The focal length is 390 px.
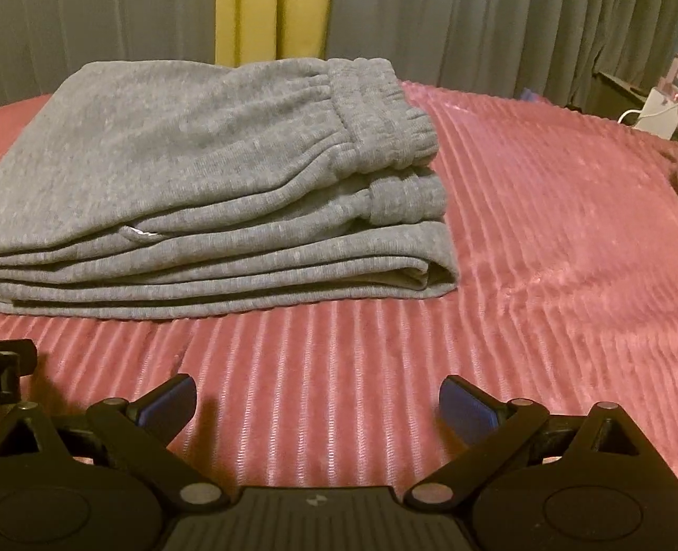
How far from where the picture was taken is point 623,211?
32.5cm

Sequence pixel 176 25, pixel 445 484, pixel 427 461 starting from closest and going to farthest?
pixel 445 484, pixel 427 461, pixel 176 25

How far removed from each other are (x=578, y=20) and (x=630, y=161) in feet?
3.294

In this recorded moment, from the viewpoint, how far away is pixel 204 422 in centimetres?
16.4

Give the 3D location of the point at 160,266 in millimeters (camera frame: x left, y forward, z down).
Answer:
(87, 179, -5)

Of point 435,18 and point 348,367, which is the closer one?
point 348,367

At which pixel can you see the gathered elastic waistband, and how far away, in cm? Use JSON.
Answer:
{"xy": [380, 107], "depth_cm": 21.1}

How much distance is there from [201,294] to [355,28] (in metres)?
1.144

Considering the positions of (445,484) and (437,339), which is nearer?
(445,484)

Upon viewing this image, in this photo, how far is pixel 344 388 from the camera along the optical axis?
0.184m

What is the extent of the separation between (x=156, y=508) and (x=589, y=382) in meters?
0.229

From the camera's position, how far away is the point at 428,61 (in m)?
1.128

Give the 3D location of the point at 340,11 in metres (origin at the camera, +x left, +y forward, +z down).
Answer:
(-0.014, 0.988, -0.792)

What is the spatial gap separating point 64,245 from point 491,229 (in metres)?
0.276

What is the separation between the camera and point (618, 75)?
3.637 feet

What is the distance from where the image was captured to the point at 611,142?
46.4cm

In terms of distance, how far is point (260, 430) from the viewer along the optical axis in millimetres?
165

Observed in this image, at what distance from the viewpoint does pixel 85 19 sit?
847 millimetres
